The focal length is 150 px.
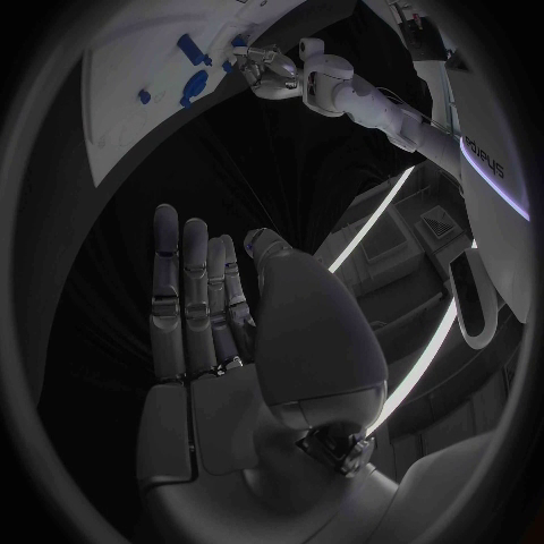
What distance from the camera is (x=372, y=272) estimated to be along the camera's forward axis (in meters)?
1.883

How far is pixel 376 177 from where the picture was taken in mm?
1093

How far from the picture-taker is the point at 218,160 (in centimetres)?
47.0

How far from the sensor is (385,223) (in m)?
1.983

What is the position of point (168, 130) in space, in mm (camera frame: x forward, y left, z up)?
(276, 251, 284)

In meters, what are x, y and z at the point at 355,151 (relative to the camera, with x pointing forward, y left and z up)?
(0.851, -0.617, 0.677)

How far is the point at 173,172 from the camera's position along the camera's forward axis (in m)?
0.365

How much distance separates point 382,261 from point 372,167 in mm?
1284

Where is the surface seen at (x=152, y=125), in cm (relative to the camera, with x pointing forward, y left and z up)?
(18.7, 21.5, 21.9)

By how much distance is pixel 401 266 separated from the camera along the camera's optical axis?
166.9 centimetres

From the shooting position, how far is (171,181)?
369 mm

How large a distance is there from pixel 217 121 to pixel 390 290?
8.085 ft

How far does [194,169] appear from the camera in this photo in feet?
1.361

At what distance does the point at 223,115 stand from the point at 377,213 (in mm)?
1766

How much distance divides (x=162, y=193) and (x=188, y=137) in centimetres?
15.8

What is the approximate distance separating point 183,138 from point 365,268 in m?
2.345

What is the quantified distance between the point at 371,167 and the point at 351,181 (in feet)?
0.808

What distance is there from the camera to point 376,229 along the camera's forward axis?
2044 mm
